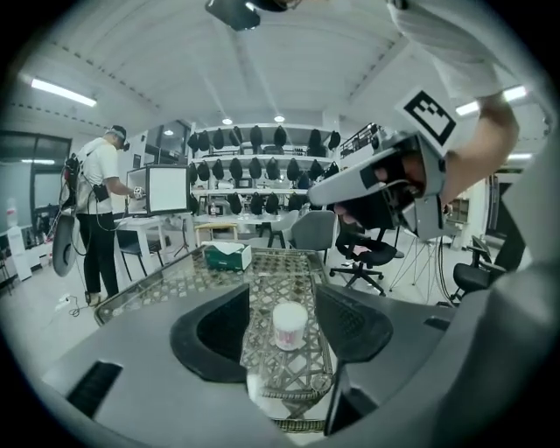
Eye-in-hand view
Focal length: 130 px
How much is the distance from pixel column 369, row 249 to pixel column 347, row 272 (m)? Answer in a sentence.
The vector from pixel column 369, row 249 to pixel column 347, row 272 has a length of 0.37 metres.
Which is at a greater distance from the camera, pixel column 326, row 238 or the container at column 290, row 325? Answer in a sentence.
In terms of distance to the camera, between pixel column 326, row 238 and the container at column 290, row 325 the larger belongs to pixel column 326, row 238.
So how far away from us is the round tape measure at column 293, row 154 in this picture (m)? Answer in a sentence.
I can't answer that: there isn't a round tape measure in the photo.
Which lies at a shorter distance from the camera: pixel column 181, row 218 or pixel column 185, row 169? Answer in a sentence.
Between pixel column 185, row 169 and pixel column 181, row 218, the nearer to the camera turns out to be pixel column 185, row 169.
